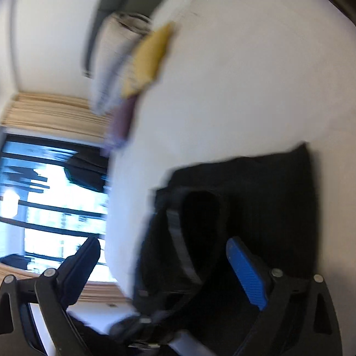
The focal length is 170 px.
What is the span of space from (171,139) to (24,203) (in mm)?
2818

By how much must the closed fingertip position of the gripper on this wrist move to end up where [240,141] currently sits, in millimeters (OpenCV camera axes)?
(99, -98, 98)

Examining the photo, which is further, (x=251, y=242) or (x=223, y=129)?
(x=223, y=129)

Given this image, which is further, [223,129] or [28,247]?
[28,247]

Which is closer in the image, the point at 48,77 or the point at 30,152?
the point at 48,77

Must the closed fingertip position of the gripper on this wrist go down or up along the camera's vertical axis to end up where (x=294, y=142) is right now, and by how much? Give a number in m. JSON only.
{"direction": "up", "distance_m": 0.087}

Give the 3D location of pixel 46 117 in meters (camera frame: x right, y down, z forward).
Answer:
(-1.975, -0.992, 1.887)

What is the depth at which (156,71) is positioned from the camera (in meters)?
0.668

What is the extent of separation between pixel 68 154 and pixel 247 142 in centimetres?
285.4

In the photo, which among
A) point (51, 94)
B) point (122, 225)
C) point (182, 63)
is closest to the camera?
point (182, 63)

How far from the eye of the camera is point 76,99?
2184mm

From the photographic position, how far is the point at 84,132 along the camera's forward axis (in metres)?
2.194

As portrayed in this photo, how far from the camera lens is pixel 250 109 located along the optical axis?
0.700 feet

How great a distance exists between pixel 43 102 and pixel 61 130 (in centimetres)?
66.8

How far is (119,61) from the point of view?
107.9cm

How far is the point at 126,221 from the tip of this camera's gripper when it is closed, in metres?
0.593

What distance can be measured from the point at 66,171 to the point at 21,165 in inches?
48.95

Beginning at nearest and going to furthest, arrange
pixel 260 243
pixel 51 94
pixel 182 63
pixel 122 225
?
pixel 260 243, pixel 182 63, pixel 122 225, pixel 51 94

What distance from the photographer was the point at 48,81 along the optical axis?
1710 millimetres

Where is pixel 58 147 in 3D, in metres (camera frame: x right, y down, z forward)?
(-1.893, -0.537, 2.180)

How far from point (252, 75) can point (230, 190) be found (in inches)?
7.45

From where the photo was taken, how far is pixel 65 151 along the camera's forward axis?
2.302 metres

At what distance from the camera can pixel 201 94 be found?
338 mm

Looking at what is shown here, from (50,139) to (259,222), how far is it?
2953 mm

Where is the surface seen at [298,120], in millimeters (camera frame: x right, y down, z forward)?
(136, -67, 146)

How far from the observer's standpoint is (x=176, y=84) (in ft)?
1.544

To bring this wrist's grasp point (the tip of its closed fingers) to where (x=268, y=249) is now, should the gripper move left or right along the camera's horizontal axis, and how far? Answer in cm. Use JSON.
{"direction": "right", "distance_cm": 9.5}
